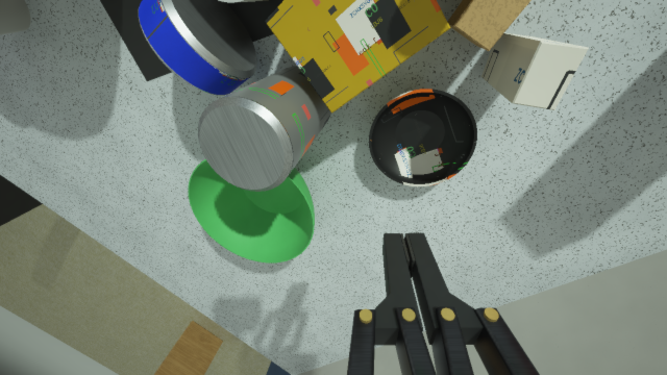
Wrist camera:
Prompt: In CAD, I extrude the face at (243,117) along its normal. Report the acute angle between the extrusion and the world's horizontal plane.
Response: 90°.

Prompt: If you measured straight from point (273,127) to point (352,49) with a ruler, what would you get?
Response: 7.7 centimetres.

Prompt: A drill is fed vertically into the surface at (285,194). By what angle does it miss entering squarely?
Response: 0°.

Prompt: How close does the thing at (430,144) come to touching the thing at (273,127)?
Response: 4.1 centimetres.

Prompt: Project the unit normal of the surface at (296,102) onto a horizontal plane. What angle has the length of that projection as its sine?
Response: 90°.

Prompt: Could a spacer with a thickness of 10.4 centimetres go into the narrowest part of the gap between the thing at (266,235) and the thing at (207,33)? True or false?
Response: False.

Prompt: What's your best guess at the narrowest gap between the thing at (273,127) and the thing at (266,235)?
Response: 0.7 centimetres.

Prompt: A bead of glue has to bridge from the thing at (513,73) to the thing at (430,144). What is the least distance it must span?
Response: 2.1 centimetres.

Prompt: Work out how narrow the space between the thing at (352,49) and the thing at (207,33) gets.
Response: 4.2 centimetres.

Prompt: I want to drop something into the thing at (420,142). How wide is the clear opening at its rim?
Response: 8.7 centimetres.

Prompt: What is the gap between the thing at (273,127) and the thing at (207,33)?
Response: 0.8 centimetres.

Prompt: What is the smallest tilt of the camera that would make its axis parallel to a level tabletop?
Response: 56°.

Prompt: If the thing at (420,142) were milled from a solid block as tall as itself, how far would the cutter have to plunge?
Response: 2.1 centimetres.

